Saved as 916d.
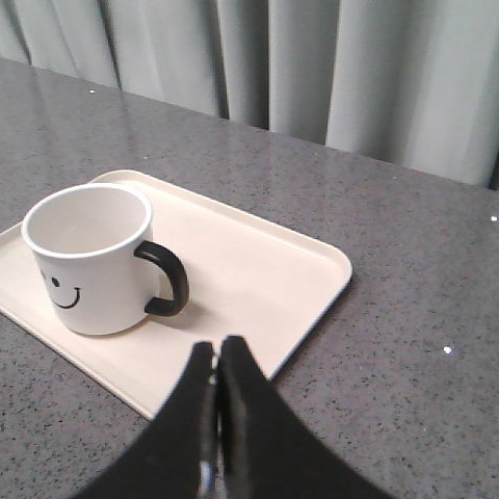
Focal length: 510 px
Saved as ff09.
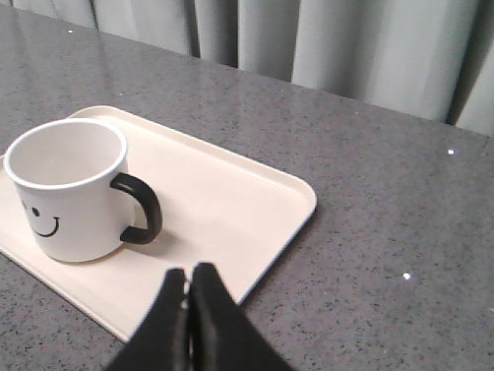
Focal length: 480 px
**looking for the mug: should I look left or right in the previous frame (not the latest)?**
left

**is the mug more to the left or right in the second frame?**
left

